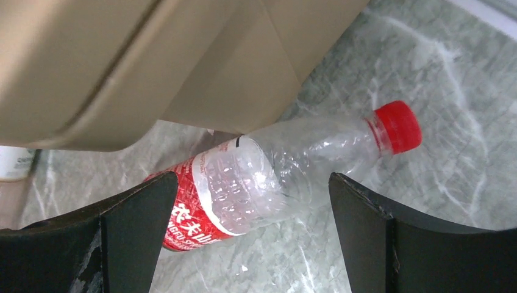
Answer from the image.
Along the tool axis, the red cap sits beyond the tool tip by 34 mm.
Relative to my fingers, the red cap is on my right.
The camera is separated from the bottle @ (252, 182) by 153 mm.
